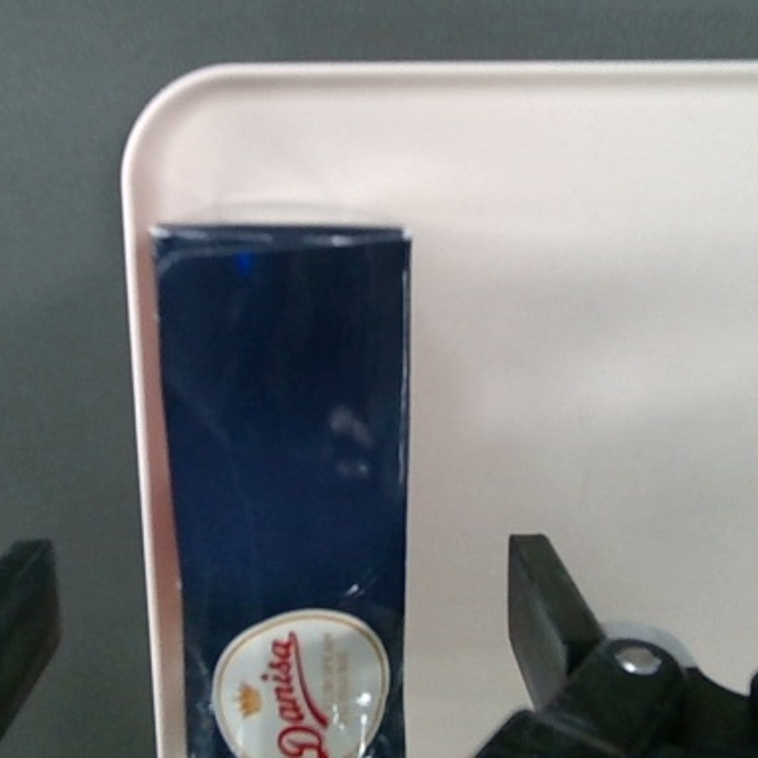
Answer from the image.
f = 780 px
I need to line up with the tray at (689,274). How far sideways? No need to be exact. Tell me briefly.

Roughly 0.13 metres right for the tray at (689,274).

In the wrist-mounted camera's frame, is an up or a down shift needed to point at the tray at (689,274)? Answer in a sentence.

I'd say up.

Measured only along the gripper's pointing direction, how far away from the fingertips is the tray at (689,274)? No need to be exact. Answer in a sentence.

I'd say 0.11 metres.

